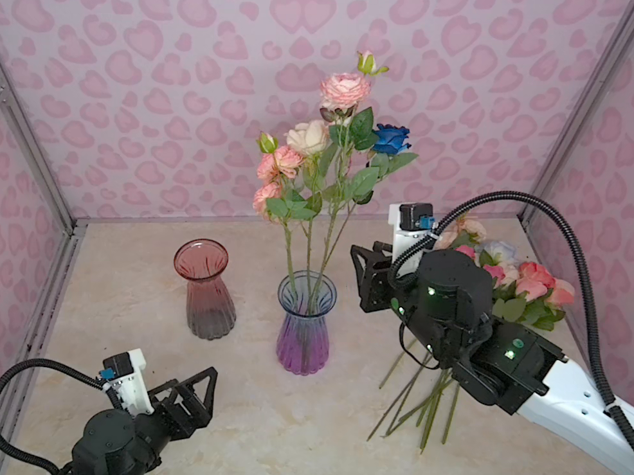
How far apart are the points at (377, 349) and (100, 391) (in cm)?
57.6
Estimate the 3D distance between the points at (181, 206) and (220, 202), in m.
0.10
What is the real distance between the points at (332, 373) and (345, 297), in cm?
18.7
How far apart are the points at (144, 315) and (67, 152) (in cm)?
42.1
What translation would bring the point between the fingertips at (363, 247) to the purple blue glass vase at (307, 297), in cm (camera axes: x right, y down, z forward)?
-6.8, 8.7, 17.7
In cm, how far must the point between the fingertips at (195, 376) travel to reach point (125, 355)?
12.8
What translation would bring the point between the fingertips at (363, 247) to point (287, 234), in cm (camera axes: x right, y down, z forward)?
-10.6, -2.3, 10.1
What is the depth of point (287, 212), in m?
0.76
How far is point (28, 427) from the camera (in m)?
0.90
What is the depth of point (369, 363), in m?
0.98
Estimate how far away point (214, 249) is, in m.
0.90
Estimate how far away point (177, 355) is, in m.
0.99
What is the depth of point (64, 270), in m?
1.16
